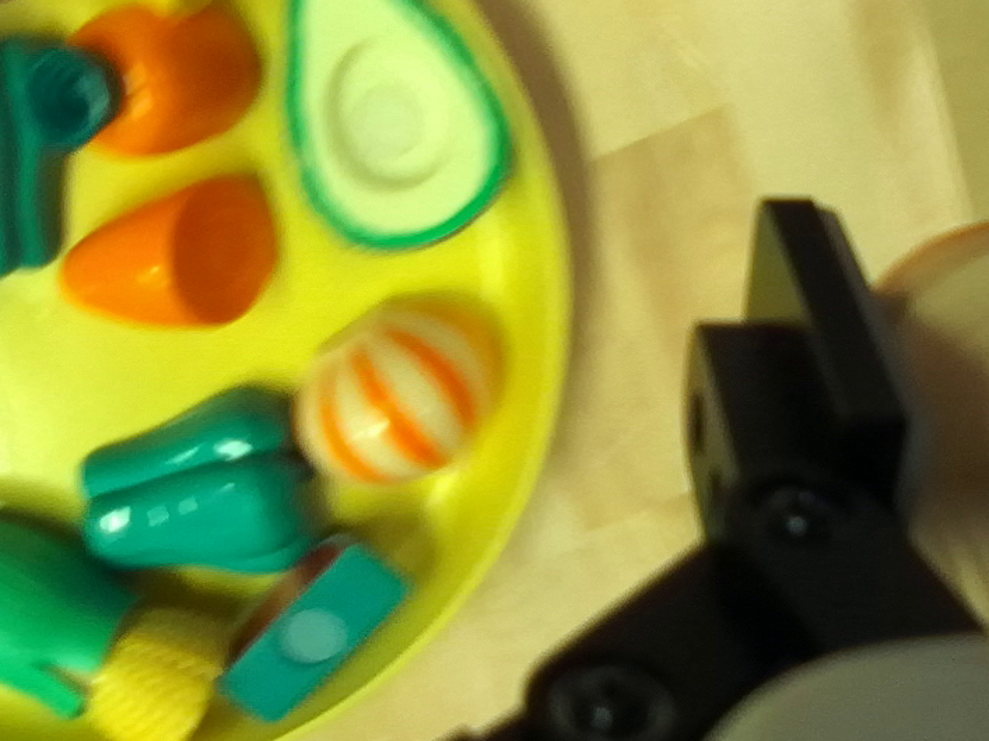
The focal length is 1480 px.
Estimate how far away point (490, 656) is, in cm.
41.3
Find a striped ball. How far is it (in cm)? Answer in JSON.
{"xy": [397, 394], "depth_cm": 35.2}
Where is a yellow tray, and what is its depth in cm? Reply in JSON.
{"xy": [6, 379], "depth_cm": 37.1}
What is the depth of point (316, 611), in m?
0.372
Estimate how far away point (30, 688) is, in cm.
36.9
